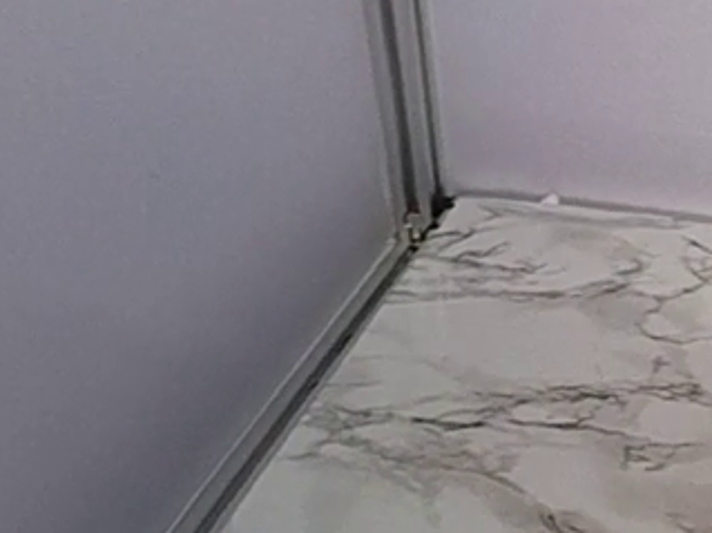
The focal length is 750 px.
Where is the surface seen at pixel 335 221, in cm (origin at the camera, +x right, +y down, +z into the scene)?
(-1.2, -2.7, 46.5)

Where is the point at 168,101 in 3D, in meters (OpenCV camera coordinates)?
(-0.082, -0.073, 0.320)

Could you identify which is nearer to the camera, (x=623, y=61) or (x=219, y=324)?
(x=219, y=324)

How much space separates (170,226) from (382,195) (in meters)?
0.219

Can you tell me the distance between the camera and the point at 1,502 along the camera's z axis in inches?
9.70

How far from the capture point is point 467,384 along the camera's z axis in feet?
1.077

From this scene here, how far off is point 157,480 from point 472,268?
0.200 metres

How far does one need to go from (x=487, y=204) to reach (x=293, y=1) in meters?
0.176

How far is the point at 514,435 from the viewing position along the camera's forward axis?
29.5 centimetres

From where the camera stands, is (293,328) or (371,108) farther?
(371,108)

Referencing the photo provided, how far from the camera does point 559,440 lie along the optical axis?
0.289m

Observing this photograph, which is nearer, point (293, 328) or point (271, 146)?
point (271, 146)

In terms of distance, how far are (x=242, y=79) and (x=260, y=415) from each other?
178mm

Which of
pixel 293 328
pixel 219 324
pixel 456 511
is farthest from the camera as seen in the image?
pixel 293 328

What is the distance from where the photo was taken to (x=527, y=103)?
0.483 meters

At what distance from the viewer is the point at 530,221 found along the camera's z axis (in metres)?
0.445

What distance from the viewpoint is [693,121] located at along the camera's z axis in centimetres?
43.6

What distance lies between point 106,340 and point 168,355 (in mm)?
41

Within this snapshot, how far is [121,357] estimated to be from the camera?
1.000 feet

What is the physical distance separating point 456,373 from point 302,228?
14.0cm

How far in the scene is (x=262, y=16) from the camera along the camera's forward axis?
37.4 cm

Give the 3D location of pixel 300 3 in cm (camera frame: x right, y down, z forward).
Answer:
(-3.1, -14.7, 40.5)

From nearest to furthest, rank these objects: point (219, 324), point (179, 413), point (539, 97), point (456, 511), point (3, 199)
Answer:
point (3, 199), point (456, 511), point (179, 413), point (219, 324), point (539, 97)
